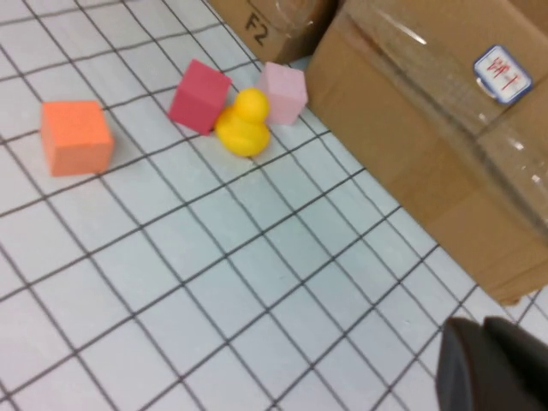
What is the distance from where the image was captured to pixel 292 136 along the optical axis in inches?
18.29

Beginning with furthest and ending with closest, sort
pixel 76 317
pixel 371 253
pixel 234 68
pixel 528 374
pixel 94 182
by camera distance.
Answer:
pixel 234 68
pixel 371 253
pixel 94 182
pixel 76 317
pixel 528 374

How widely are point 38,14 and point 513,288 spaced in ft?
1.46

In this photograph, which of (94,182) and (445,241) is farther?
(445,241)

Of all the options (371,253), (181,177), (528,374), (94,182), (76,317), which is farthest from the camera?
(371,253)

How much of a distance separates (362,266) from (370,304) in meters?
0.03

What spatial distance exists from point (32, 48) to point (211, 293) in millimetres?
229

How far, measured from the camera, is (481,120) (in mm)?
381

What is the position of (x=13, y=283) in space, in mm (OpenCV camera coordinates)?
(-148, 38, 301)

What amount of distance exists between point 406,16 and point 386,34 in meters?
0.02

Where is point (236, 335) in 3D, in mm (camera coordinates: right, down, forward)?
(-23, 78, 342)

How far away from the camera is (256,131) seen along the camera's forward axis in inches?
16.38

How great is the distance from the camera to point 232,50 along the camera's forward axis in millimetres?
489

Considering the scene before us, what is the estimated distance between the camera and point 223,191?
399mm

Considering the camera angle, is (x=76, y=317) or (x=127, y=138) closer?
(x=76, y=317)

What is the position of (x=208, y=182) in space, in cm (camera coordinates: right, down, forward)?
(-4.8, -2.6, 39.7)

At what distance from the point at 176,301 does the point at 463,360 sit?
25.9cm

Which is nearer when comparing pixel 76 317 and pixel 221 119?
pixel 76 317

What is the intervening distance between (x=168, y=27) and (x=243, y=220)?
20.0 cm

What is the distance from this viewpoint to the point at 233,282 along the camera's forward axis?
14.23 inches

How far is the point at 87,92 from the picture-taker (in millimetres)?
393

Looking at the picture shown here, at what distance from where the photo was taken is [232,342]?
33.8 cm

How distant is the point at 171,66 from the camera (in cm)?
44.4
